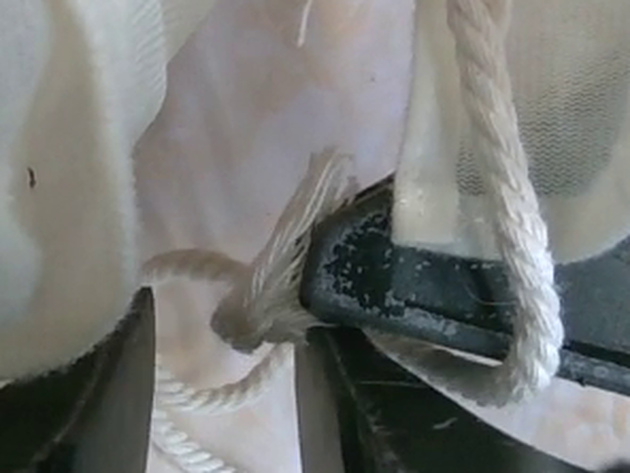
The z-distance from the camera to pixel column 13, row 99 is 5.9 centimeters.
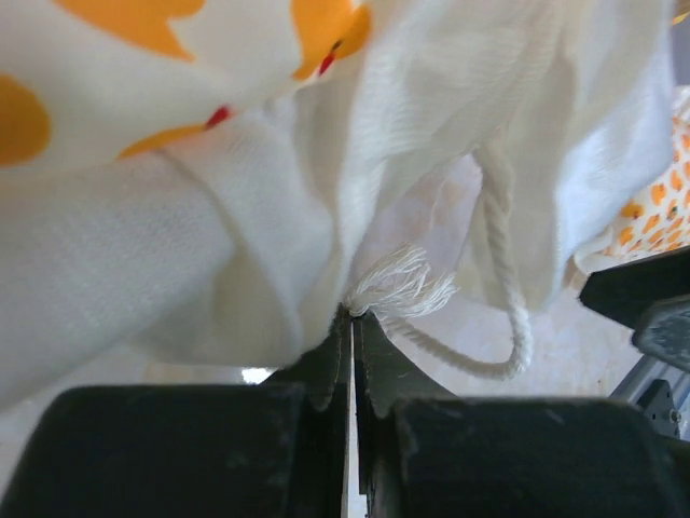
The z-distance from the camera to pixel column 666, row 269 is 14.8 centimeters.
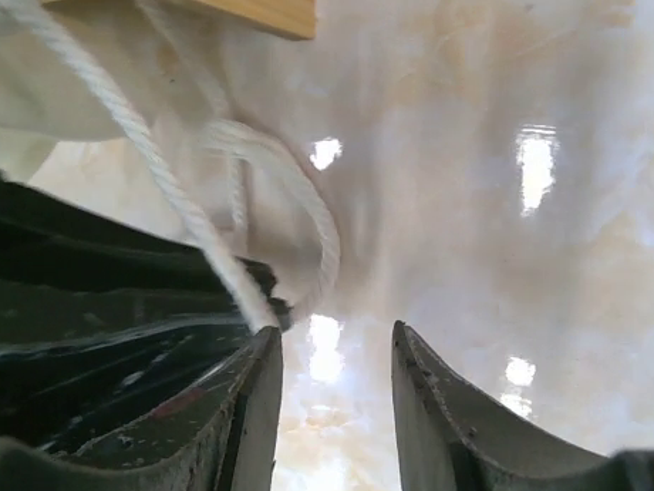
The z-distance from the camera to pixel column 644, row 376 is 15.7 centimeters.
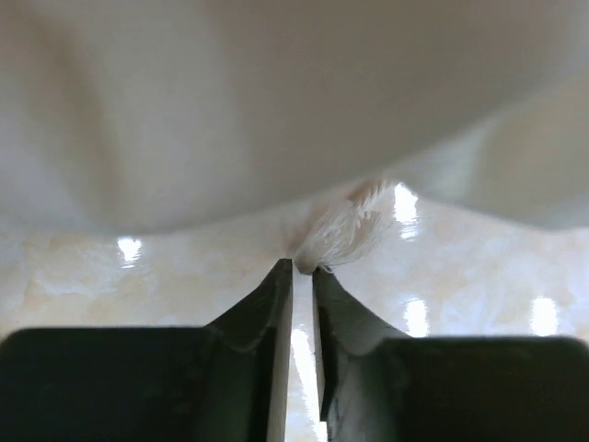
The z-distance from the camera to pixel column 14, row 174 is 13.2 centimeters.
